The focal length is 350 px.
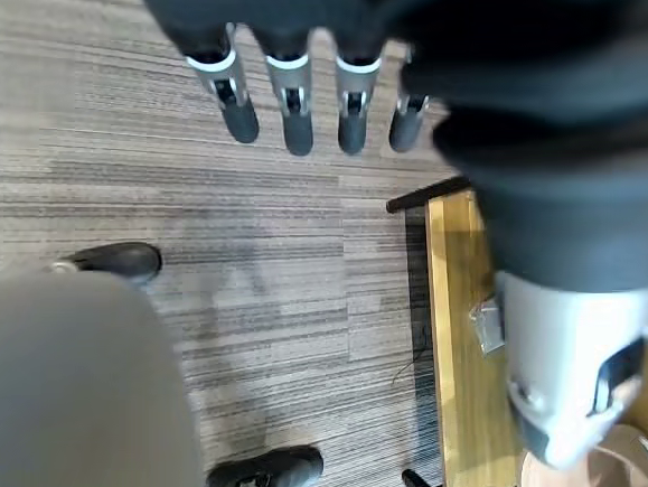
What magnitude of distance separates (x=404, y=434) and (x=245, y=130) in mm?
693

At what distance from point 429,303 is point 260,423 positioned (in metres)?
0.396

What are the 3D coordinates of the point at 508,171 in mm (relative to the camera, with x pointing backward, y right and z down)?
(-66, 35, -13)

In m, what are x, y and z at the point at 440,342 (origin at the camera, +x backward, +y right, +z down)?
(-0.590, 0.201, 0.170)

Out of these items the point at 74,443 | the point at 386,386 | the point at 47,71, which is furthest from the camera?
the point at 386,386

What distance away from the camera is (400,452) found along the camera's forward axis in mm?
664

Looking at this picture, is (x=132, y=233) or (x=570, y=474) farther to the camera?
(x=132, y=233)

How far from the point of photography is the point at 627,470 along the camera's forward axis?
40.4 cm

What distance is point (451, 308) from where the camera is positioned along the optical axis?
1.974 ft

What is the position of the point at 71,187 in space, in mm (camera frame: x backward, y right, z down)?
(-528, -370, -81)

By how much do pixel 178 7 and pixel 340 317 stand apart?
607 mm

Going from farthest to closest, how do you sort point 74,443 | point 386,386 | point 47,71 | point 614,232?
point 386,386, point 47,71, point 74,443, point 614,232

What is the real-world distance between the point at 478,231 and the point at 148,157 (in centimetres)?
57.7

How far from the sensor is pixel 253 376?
0.586 metres

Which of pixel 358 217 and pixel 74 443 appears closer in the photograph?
pixel 74 443

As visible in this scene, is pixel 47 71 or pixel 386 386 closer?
pixel 47 71

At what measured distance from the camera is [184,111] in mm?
588

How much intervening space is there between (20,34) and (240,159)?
33.8cm

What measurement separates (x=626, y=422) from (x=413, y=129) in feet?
1.965

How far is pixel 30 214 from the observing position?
0.509 metres

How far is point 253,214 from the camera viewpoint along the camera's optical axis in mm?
619

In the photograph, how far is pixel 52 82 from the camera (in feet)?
1.717

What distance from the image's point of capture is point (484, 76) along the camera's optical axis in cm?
5.6
